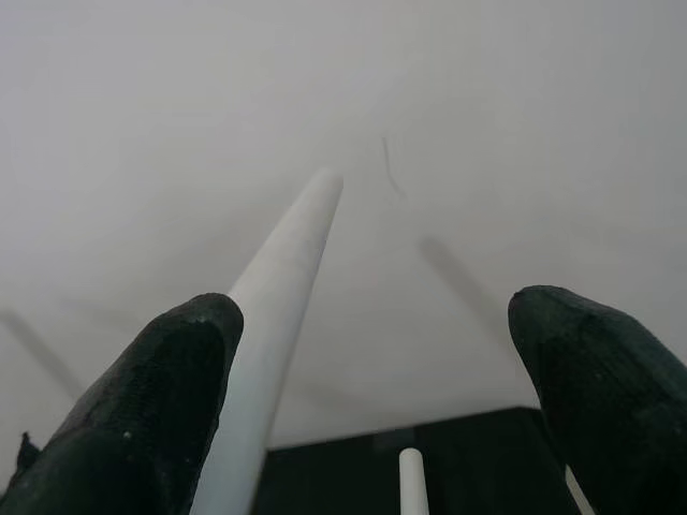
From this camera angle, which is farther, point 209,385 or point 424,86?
point 424,86

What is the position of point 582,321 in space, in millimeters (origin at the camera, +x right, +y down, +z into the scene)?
(41, 11, 77)

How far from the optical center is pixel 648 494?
0.197 feet

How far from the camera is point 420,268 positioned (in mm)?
451

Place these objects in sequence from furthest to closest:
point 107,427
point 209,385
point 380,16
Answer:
point 380,16 > point 209,385 > point 107,427

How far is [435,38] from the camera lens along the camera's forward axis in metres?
0.34

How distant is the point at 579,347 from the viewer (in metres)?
0.07

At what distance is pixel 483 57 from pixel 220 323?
1.102 ft

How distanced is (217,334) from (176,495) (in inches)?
1.13

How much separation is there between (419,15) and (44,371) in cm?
60.2

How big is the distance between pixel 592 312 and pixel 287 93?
0.34m

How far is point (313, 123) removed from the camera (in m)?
0.38

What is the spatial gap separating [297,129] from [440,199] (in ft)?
0.47

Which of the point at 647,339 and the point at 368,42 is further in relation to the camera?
the point at 368,42

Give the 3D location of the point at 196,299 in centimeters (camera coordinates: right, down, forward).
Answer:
(-3.2, 0.9, 9.2)

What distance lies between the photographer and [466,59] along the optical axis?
0.35 meters

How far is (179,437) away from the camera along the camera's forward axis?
0.215 ft

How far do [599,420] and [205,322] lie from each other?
69 mm

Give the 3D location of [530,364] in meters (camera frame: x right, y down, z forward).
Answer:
(0.038, 0.022, 0.090)

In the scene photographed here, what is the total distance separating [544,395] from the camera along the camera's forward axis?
3.34 inches

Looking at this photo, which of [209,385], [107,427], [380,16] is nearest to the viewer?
[107,427]

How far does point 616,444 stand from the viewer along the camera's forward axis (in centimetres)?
6.4

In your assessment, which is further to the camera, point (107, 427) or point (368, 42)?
point (368, 42)
